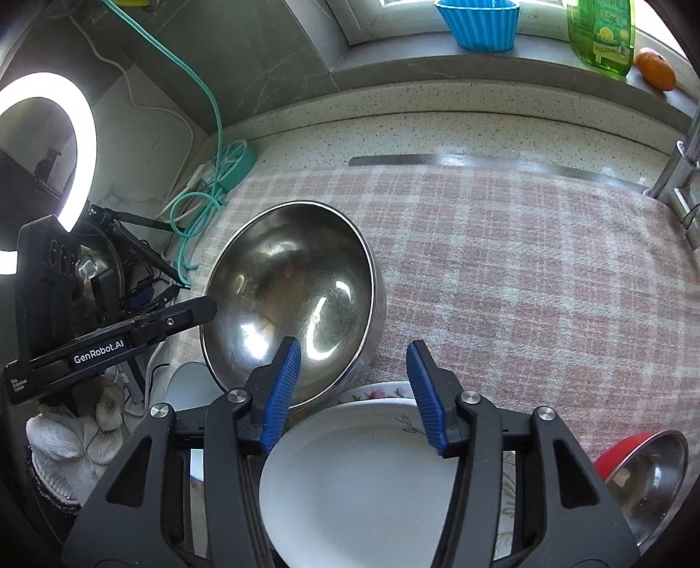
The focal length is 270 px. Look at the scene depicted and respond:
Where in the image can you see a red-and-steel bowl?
(643,476)

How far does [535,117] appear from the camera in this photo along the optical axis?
253 millimetres

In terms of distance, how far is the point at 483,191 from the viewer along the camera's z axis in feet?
0.71

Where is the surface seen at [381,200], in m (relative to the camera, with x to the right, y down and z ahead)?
(0.030, -0.074, 0.252)

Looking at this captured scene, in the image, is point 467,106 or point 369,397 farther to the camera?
point 467,106

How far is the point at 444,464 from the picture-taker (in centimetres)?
12.7

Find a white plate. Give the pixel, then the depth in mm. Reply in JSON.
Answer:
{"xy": [363, 476], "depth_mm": 150}

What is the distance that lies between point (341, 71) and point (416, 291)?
12.93 inches

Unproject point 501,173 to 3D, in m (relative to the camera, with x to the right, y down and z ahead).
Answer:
(0.143, -0.099, 0.215)

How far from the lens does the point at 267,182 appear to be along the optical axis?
0.34m

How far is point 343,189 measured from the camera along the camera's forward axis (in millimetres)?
278

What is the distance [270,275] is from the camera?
0.21 meters

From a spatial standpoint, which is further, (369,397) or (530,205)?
(530,205)

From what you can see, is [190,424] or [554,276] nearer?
[190,424]

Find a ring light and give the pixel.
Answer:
[43,162]

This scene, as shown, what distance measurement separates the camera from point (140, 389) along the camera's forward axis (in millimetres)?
319

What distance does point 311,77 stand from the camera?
32.5 centimetres

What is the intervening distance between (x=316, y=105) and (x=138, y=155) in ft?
1.21

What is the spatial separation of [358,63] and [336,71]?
3.3 centimetres

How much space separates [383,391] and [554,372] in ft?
0.41
